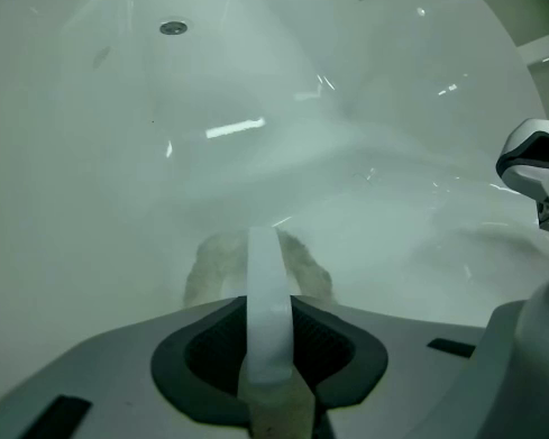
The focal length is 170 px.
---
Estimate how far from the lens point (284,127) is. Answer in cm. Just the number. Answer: 32.1
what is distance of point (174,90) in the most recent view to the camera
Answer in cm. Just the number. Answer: 22.3
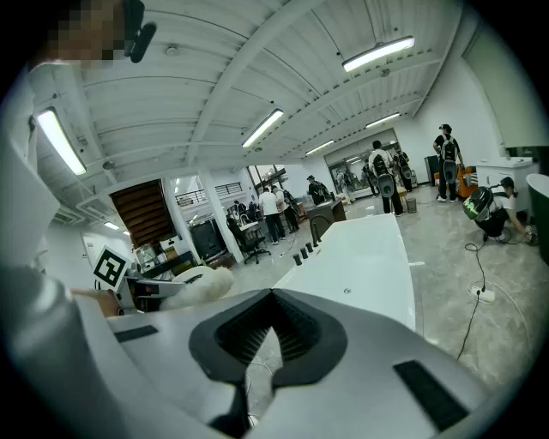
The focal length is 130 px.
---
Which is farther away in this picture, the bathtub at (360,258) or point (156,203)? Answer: point (156,203)
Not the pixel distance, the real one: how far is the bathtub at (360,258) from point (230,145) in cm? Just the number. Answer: 329.9
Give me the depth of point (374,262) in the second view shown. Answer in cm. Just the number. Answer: 113.3
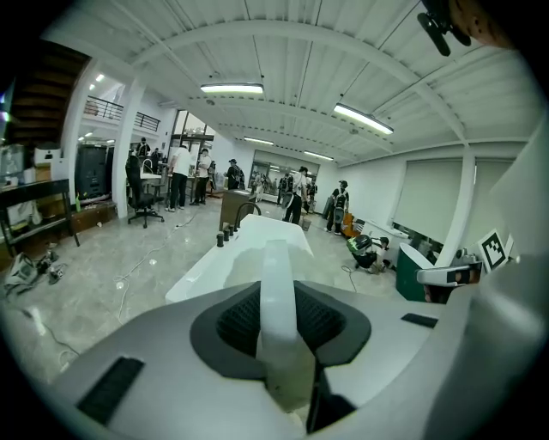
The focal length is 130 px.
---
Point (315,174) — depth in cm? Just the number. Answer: 495.5
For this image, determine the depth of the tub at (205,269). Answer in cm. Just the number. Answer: 57.1
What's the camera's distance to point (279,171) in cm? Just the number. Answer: 498.4
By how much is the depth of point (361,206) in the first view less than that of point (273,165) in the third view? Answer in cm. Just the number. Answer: 459.4
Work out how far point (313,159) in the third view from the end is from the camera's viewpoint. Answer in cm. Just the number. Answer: 34.2
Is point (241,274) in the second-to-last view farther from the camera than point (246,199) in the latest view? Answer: yes
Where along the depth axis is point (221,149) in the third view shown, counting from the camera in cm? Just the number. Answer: 464.0
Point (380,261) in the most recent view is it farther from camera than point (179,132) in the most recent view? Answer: no
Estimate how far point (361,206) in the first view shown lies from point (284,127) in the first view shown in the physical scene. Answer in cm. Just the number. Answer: 23.0
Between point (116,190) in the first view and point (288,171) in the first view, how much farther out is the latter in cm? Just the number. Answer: 13.1
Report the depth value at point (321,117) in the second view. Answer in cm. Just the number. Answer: 262.7
